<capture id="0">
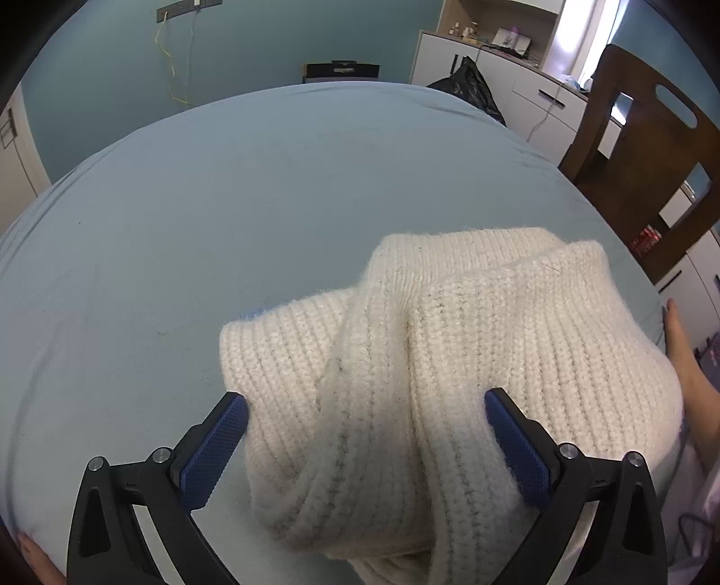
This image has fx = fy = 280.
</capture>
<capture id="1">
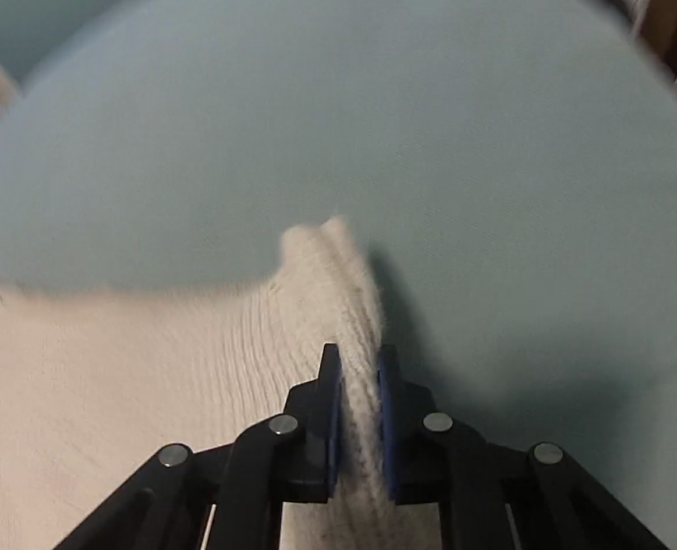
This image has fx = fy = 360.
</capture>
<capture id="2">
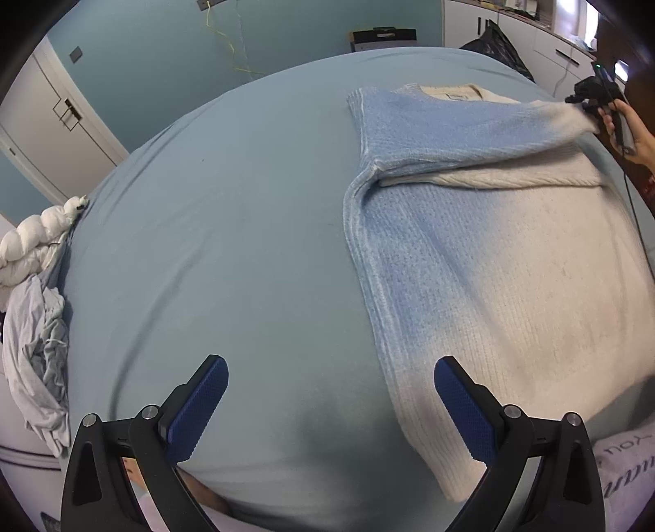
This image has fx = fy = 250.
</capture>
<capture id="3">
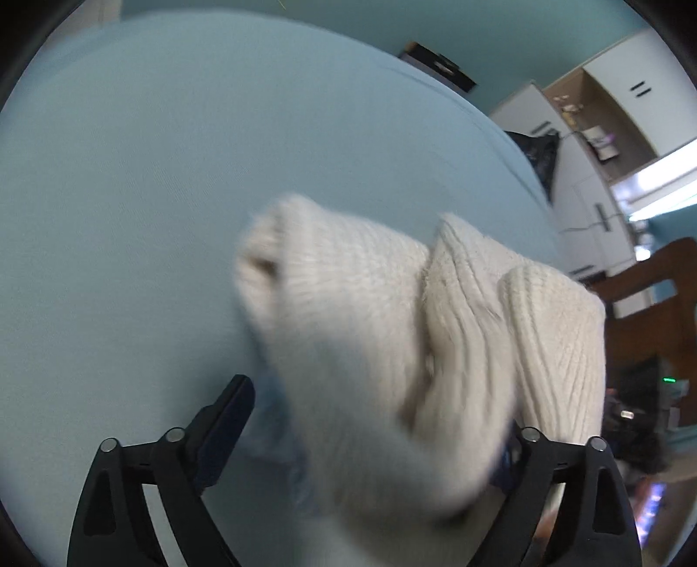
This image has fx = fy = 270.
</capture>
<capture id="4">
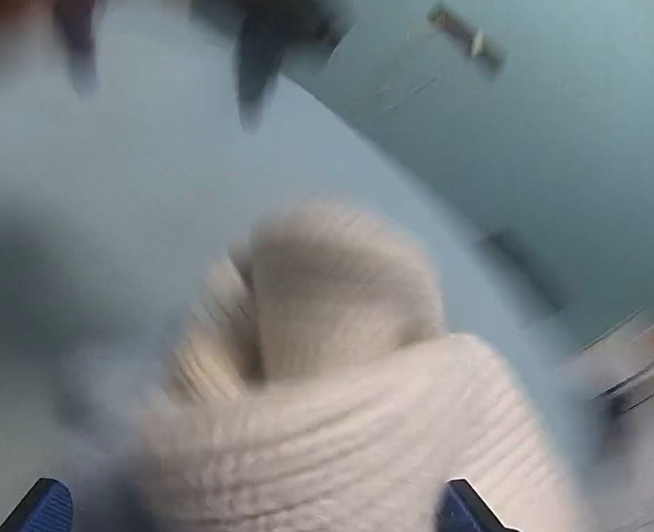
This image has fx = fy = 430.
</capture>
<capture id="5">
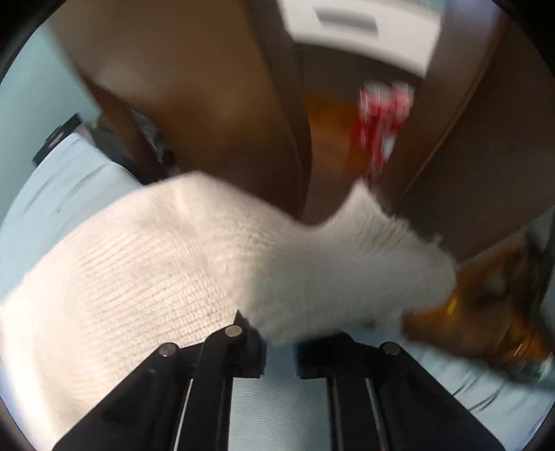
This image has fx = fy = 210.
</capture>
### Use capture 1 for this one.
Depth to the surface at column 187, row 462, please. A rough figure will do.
Looks like 6 cm.

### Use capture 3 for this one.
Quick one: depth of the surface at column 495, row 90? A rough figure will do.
About 113 cm.

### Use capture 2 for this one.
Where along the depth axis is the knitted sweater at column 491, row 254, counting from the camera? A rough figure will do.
That's 24 cm.

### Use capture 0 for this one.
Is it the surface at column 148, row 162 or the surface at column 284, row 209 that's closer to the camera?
The surface at column 284, row 209 is closer.

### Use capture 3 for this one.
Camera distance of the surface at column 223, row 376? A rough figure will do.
That's 17 cm.

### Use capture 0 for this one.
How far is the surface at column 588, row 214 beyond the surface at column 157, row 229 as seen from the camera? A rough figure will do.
The gap is 18 cm.

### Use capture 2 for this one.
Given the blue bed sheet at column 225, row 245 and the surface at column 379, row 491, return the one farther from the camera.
My answer is the blue bed sheet at column 225, row 245.

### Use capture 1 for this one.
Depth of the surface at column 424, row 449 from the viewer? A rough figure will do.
7 cm or so.

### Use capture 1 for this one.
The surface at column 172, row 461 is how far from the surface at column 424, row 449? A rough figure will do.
Close to 6 cm.

